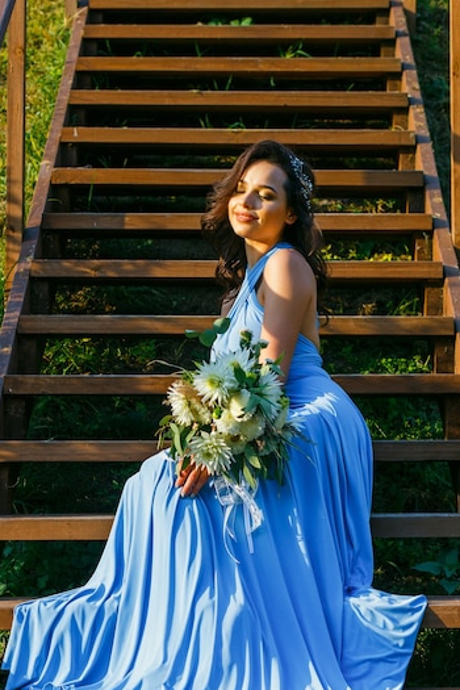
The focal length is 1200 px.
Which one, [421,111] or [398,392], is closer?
[398,392]

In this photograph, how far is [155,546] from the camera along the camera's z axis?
3231 millimetres

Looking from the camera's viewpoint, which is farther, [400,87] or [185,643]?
[400,87]

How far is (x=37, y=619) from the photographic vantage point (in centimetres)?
327

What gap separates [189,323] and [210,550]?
135cm

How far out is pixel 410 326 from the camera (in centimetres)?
438

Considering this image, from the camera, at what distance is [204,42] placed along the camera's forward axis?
5.95 meters

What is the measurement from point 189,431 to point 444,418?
1.36 meters

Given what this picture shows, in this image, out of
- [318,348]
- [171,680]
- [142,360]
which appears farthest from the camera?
[142,360]

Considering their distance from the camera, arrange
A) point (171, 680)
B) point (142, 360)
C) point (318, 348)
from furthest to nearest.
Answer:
point (142, 360), point (318, 348), point (171, 680)

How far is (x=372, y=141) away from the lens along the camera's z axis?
17.1 feet

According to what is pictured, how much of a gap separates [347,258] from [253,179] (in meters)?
1.80

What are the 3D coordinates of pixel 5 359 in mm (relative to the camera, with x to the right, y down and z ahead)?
(-789, 51, 4232)

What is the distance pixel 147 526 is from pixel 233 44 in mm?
3313

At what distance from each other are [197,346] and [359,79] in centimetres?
165

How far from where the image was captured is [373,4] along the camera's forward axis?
19.9 ft

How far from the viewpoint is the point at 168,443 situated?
3.66 meters

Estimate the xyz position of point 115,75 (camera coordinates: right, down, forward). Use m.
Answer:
(-0.55, -1.29, 5.78)

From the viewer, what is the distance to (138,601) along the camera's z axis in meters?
3.20

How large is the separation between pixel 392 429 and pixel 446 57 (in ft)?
9.76

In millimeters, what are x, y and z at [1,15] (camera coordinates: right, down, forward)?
(-845, -1222, 4477)

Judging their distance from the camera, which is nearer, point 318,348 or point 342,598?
point 342,598

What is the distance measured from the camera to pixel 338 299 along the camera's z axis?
5419 mm
